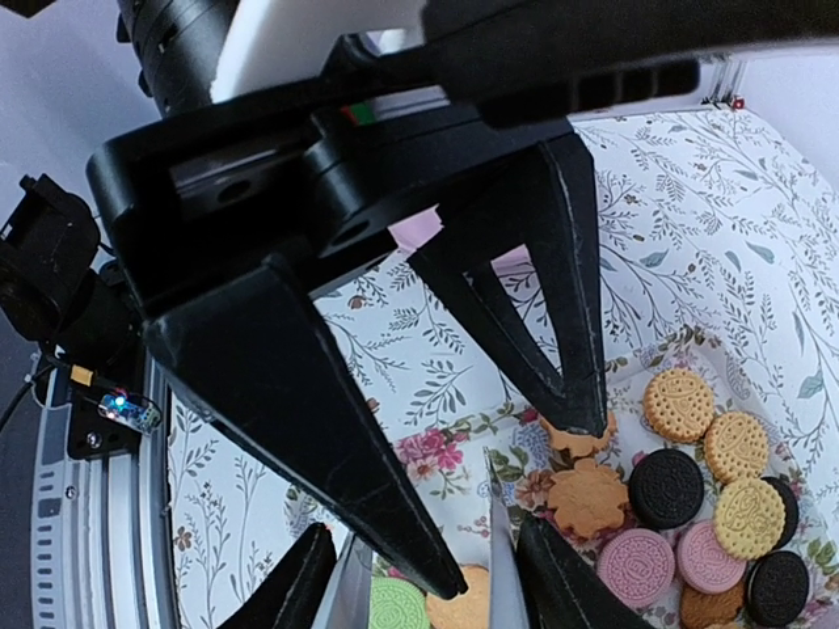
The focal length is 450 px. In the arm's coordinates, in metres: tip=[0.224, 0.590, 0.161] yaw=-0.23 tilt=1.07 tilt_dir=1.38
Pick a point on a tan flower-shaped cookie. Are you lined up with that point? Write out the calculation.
Tan flower-shaped cookie: at (590, 497)
Going straight down, the gripper lands at: (426, 540)
Gap right in the picture ~ 0.077 m
Gap up in the picture ~ 0.030 m
Picture right, in the arm's axes = (cos(yaw), sin(yaw)) = (cos(-0.23), sin(-0.23)) = (0.974, -0.228)
Picture up, in the arm's axes = (-sin(yaw), cos(yaw)) = (0.228, 0.974)
Move = gap right * picture right + gap up * picture up = 0.077 * (0.974, -0.228) + 0.030 * (0.228, 0.974) = (0.082, 0.012) m
New position = tip + move = (0.224, 0.590) + (0.082, 0.012) = (0.306, 0.602) m
Length of the move = sqrt(0.082**2 + 0.012**2) = 0.083 m
Lined up (within 0.02 m)? 0.083 >= 0.02, so no
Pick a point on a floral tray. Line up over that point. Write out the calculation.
Floral tray: at (441, 457)
Going straight down, the gripper lands at: (426, 540)
Gap right in the picture ~ -0.002 m
Gap up in the picture ~ 0.065 m
Picture right, in the arm's axes = (cos(yaw), sin(yaw)) = (cos(-0.23), sin(-0.23)) = (0.974, -0.228)
Picture up, in the arm's axes = (-sin(yaw), cos(yaw)) = (0.228, 0.974)
Move = gap right * picture right + gap up * picture up = -0.002 * (0.974, -0.228) + 0.065 * (0.228, 0.974) = (0.013, 0.064) m
New position = tip + move = (0.224, 0.590) + (0.013, 0.064) = (0.237, 0.654) m
Length of the move = sqrt(0.013**2 + 0.064**2) = 0.065 m
Lined up before moving (within 0.02 m)? 0.065 >= 0.02, so no
